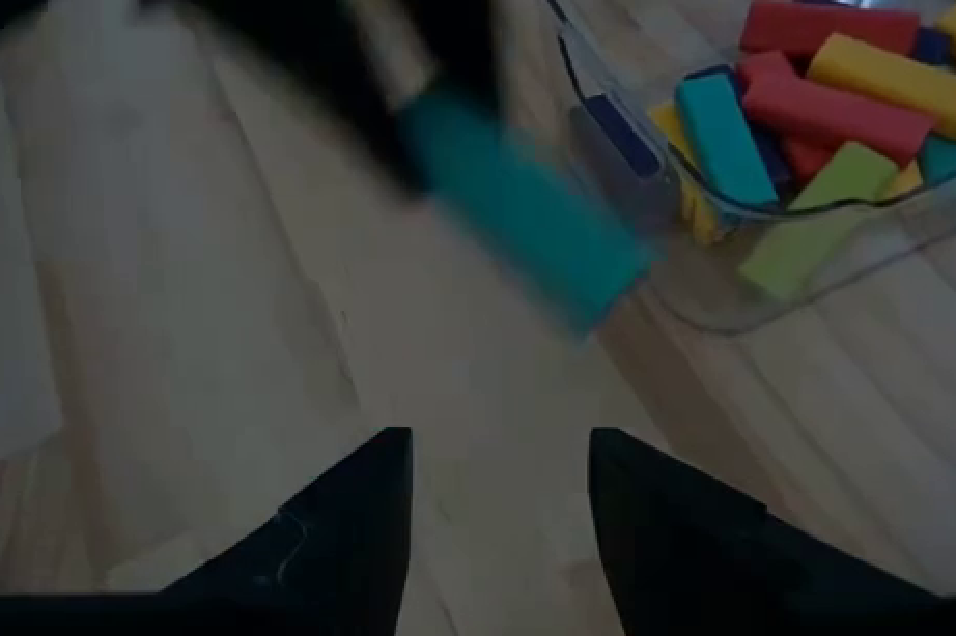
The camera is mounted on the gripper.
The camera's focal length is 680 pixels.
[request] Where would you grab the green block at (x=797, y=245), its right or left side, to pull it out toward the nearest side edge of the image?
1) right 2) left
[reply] 1
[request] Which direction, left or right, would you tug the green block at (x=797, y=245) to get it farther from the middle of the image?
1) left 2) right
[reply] 2
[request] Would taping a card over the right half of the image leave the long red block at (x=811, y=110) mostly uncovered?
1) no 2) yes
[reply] 1
